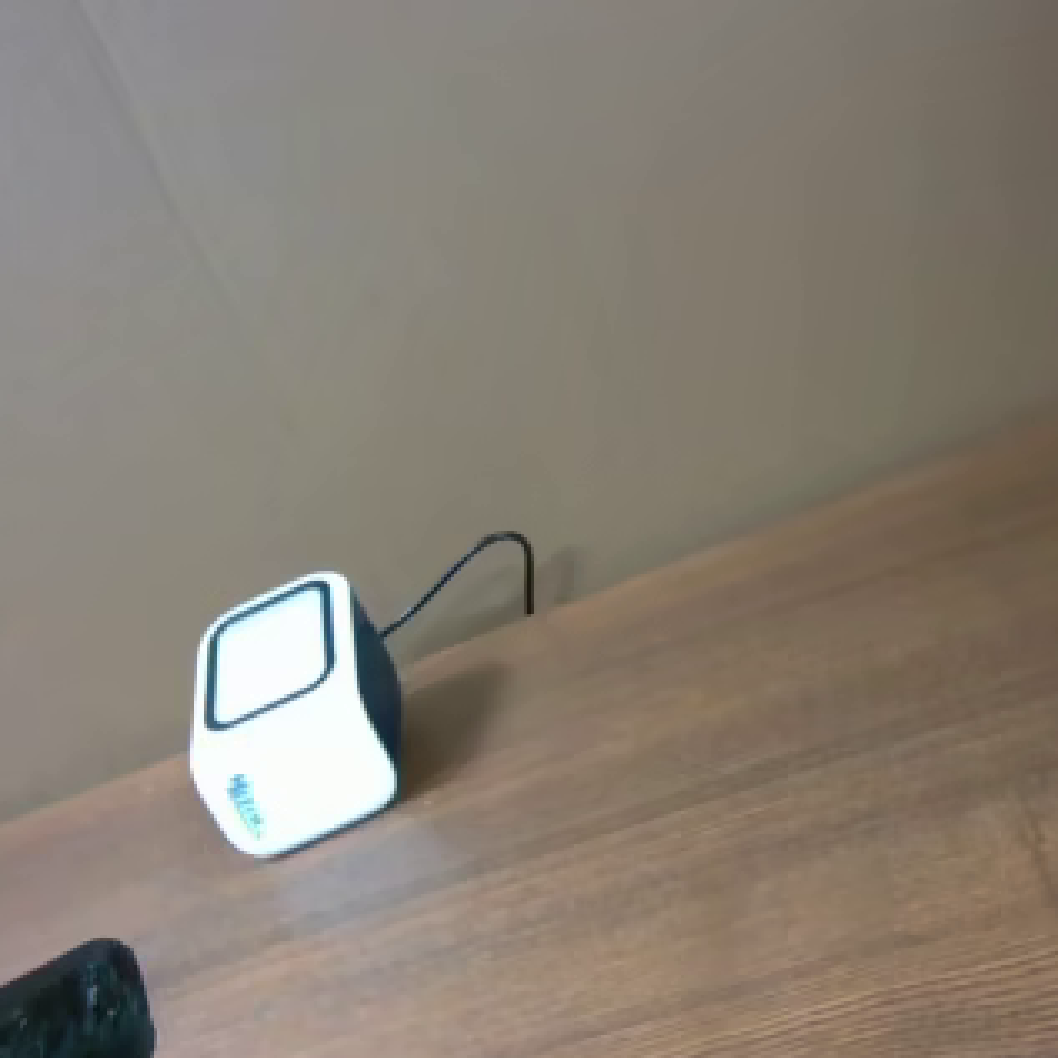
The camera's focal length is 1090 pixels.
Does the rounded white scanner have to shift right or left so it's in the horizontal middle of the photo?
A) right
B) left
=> A
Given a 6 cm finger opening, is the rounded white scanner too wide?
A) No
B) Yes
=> B
